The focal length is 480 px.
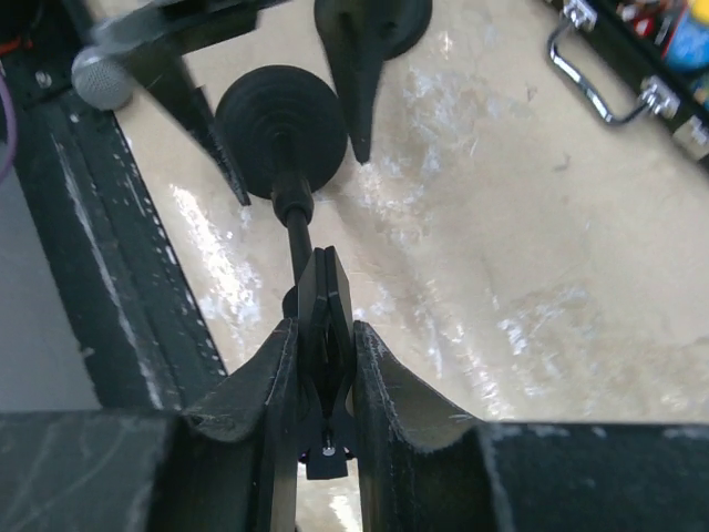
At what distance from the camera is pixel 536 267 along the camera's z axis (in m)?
0.402

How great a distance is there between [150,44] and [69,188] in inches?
13.91

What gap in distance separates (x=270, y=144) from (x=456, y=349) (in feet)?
0.723

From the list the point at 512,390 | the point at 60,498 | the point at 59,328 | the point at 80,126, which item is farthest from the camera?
the point at 80,126

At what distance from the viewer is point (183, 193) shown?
440 mm

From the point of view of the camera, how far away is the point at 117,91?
436 mm

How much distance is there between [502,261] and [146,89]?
31.0 cm

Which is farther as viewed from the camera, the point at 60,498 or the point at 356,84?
the point at 356,84

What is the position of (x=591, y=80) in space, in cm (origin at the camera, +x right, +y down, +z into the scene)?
(20.5, -16.1, 42.6)

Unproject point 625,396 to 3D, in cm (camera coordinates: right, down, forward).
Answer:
(21.0, 10.1, 37.9)

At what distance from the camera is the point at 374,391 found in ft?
0.313

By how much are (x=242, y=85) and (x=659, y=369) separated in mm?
390

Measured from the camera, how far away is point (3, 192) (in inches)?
17.64

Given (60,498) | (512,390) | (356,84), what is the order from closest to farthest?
(60,498), (356,84), (512,390)

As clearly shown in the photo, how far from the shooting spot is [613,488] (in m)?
0.035

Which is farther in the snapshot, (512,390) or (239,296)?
(239,296)

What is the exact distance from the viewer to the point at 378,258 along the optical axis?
16.31 inches

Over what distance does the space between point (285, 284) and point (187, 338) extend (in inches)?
3.84

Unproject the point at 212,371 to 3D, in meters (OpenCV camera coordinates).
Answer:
(-0.122, 0.090, 0.403)

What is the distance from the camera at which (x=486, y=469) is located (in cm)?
3.5

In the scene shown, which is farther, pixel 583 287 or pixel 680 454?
pixel 583 287

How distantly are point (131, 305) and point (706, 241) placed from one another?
1.591 feet

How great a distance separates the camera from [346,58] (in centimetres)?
22.1
